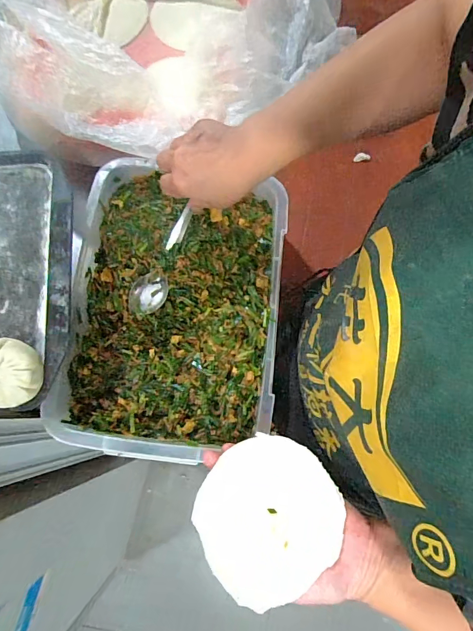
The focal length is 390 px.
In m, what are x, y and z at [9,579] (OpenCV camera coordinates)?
(-0.632, 0.737, 1.083)

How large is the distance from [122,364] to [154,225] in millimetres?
180

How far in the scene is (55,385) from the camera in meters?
0.408

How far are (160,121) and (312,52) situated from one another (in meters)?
0.235

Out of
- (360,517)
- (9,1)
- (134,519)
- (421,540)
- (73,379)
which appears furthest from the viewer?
(134,519)

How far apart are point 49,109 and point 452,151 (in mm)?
468

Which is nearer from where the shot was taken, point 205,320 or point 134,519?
point 205,320

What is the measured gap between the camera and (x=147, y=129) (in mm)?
472

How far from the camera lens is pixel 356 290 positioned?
0.272 meters

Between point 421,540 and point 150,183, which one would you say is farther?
point 150,183

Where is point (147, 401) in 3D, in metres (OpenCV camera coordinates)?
(-0.105, 0.102, 0.458)

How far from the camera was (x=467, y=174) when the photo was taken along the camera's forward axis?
20.0 centimetres

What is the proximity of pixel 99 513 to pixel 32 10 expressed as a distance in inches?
52.89

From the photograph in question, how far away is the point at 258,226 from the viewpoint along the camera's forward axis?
1.632 feet

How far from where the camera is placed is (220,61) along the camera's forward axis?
1.638 feet

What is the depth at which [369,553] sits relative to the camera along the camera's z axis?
1.033 feet

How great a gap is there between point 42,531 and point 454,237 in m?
1.417

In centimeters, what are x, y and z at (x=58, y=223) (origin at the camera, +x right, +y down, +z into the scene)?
(-19.2, -9.9, 42.2)

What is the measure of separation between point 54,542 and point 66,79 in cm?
128.5

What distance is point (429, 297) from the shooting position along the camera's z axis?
21.8cm

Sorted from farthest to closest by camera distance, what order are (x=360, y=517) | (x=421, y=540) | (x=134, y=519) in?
(x=134, y=519)
(x=360, y=517)
(x=421, y=540)

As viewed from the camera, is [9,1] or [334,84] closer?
[334,84]

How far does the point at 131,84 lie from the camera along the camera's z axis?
47.9 cm
